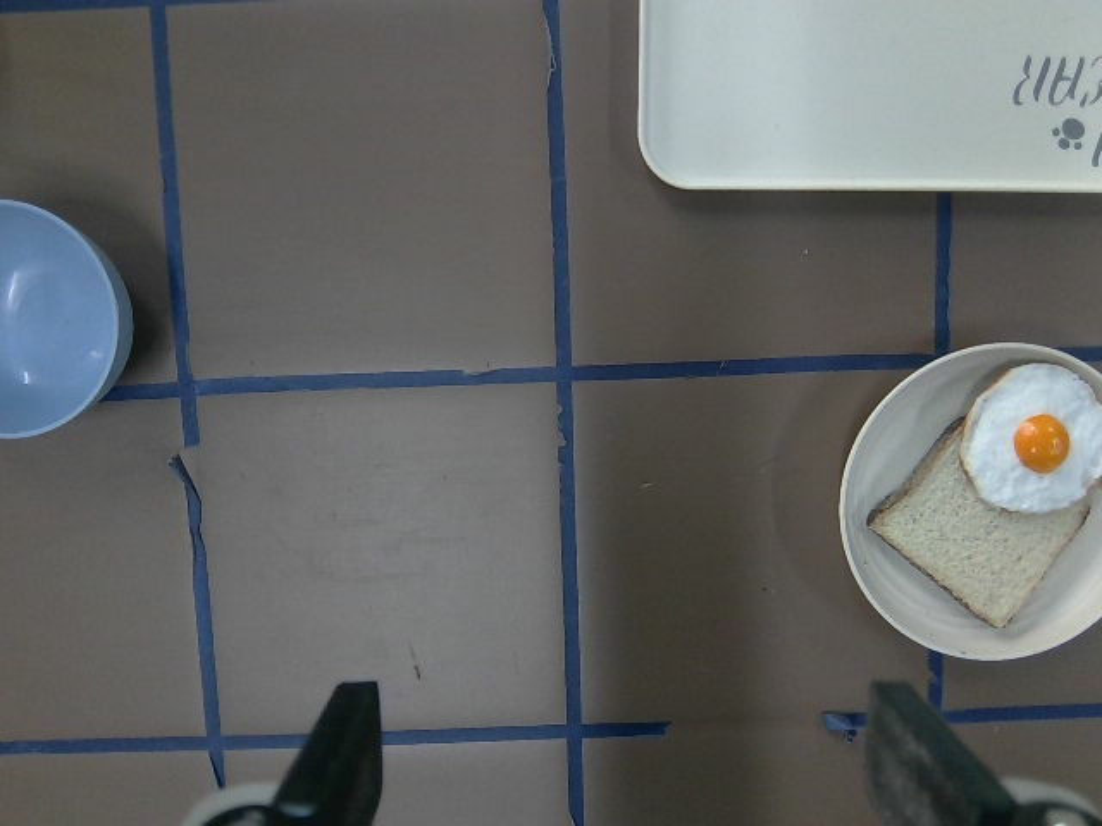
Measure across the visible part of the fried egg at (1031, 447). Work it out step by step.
Physical size ≈ 9.0 cm
Edge pixels: (1031, 365), (1031, 511)
Apparent size = 511 - 365 = 146 px
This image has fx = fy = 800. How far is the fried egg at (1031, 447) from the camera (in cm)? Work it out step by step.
Depth = focal length × physical size / apparent size = 800 × 9.0 / 146 = 49.3 cm
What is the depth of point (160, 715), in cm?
53.2
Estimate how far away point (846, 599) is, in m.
0.52
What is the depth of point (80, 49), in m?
0.49
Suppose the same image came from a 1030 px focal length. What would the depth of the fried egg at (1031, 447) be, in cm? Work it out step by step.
Depth = focal length × physical size / apparent size = 1030 × 9.0 / 146 = 63.5 cm
